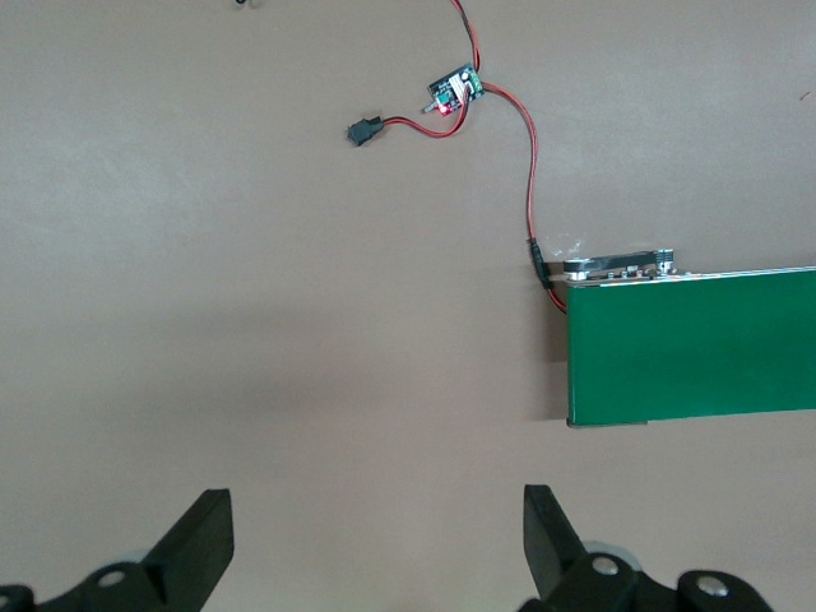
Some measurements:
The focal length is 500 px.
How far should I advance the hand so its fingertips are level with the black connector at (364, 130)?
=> 37.7 centimetres
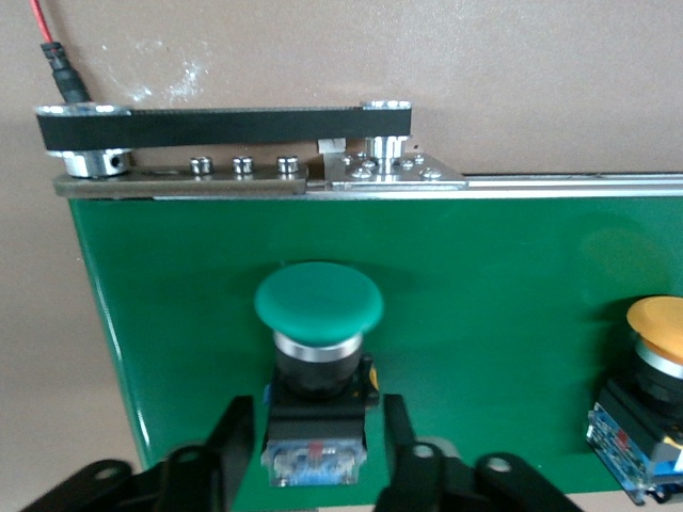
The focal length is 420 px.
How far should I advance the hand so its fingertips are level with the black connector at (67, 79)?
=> 1.8 centimetres
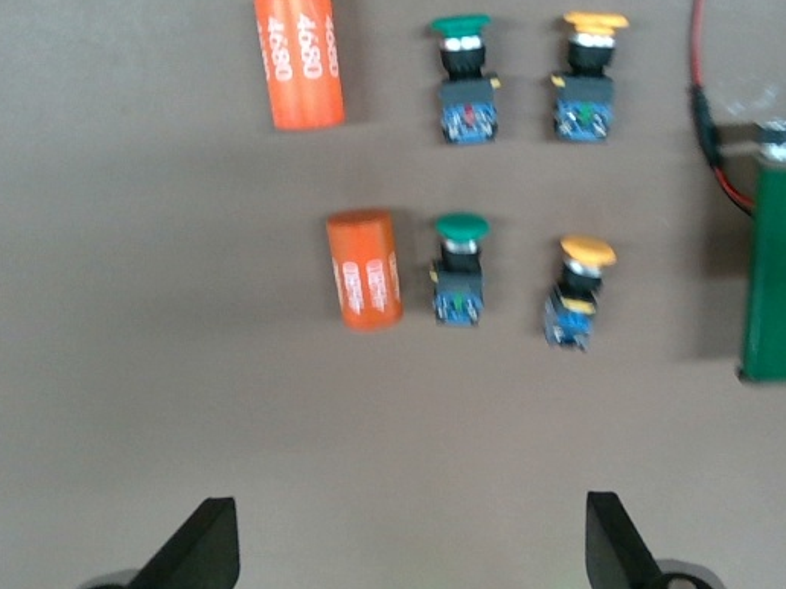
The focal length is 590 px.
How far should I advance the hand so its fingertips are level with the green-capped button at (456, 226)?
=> 25.9 centimetres
